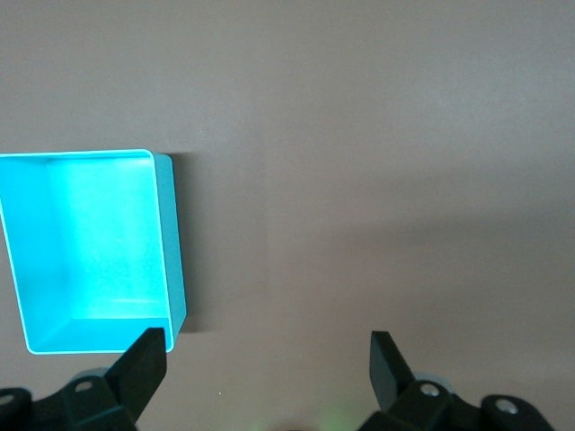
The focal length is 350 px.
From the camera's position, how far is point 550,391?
2.214ft

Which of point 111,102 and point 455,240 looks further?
point 455,240

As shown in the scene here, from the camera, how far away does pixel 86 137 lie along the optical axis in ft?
1.935

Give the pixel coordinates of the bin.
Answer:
(172, 242)

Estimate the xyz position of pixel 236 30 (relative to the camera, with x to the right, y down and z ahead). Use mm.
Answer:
(-86, -303, 553)

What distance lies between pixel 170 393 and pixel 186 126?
51.9 centimetres

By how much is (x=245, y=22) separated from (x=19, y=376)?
31.07 inches

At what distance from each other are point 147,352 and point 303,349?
1.876 feet

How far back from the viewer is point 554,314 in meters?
0.643

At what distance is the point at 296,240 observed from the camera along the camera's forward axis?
0.621 meters

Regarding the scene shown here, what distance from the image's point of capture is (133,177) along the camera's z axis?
1.979 ft

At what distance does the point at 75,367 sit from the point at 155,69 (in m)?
0.585

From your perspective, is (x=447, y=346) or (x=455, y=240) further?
(x=447, y=346)

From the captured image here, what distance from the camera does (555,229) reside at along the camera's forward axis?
61.0cm

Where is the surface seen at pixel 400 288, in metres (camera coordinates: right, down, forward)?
(0.201, 0.127, 0.637)

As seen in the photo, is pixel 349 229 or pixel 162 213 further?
pixel 349 229

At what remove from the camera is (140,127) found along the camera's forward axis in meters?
0.585

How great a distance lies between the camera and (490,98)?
56.8cm
